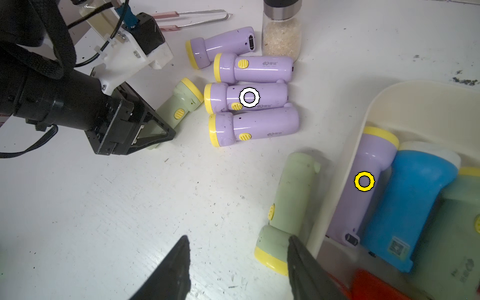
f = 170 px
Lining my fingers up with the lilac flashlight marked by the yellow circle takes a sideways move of 13 cm to the right.
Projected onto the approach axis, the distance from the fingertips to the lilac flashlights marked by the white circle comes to 18 cm.
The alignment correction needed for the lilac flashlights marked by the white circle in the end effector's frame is 1 cm to the right and 4 cm up.
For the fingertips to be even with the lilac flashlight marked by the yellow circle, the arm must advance 8 cm.
